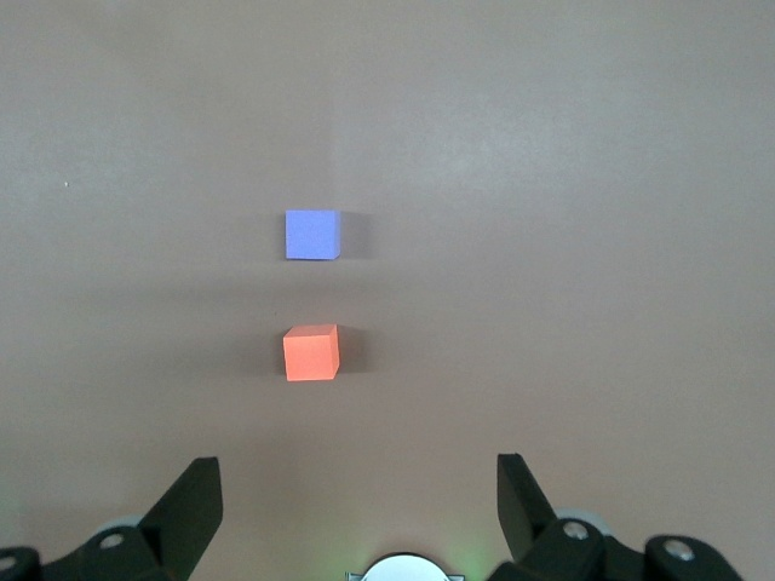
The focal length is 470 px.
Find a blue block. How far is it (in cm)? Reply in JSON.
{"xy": [313, 230], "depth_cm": 58.5}
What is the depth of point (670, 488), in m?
0.695
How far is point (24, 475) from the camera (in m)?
0.734
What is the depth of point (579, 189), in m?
0.621
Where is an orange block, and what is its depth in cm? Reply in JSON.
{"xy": [310, 345], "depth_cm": 61.1}
